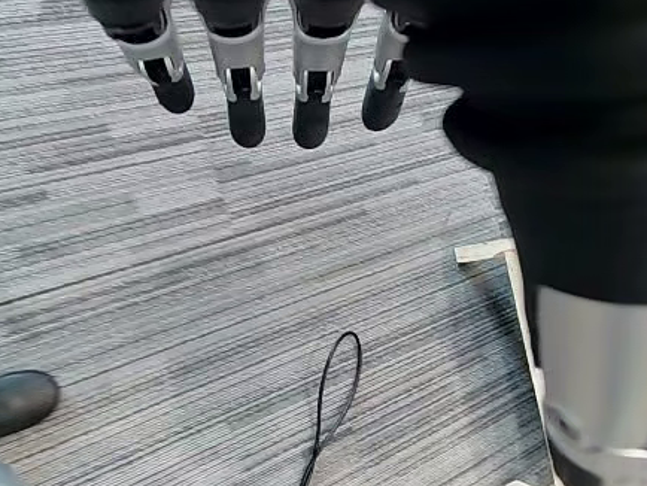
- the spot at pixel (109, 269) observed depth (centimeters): 53
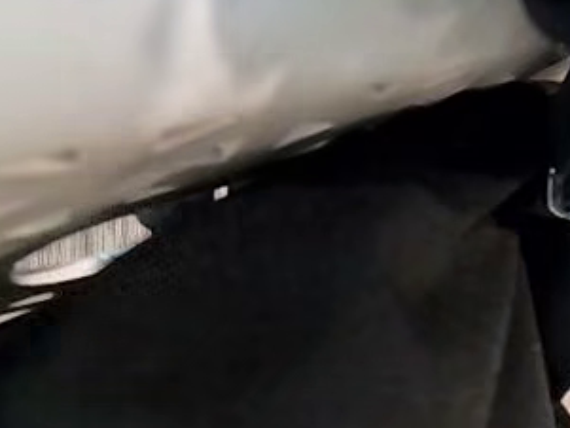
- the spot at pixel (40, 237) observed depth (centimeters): 7
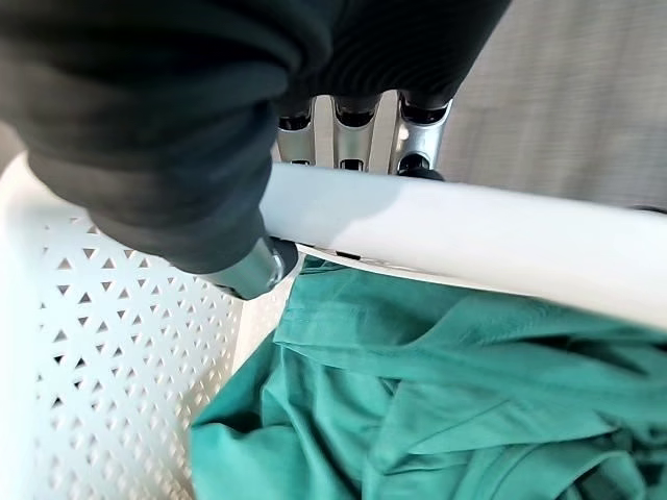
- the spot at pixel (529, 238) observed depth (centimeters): 8
